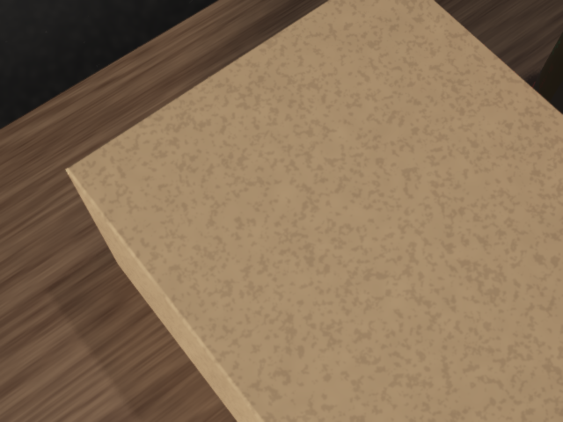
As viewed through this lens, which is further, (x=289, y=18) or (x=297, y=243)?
(x=289, y=18)

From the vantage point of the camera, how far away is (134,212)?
0.217m

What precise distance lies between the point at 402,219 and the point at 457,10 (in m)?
0.179

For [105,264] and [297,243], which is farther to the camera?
[105,264]

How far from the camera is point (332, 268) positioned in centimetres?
21.0

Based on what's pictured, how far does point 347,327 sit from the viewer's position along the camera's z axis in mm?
202

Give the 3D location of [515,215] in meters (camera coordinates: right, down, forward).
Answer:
(0.070, 0.001, 0.217)

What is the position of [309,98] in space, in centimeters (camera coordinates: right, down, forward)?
(0.9, -3.6, 23.4)

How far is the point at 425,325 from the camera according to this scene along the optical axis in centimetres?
20.3

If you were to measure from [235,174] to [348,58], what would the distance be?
56 mm

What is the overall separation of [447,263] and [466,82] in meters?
0.064

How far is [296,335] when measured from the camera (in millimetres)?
201

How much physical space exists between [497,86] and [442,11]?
3.4 cm

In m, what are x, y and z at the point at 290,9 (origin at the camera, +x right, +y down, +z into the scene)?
(0.004, -0.098, 0.355)

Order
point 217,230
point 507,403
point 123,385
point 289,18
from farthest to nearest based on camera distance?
point 289,18 > point 123,385 > point 217,230 > point 507,403

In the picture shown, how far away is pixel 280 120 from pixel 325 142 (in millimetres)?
16

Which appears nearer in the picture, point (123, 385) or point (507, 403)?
point (507, 403)

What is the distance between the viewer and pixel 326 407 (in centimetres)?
19.3

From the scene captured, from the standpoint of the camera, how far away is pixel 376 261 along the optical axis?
21.1 cm

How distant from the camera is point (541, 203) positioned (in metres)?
0.219

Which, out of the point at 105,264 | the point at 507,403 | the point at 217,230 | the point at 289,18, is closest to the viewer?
the point at 507,403

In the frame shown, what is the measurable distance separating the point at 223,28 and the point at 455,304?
19.9cm

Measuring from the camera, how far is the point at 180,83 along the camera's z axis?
0.337 metres
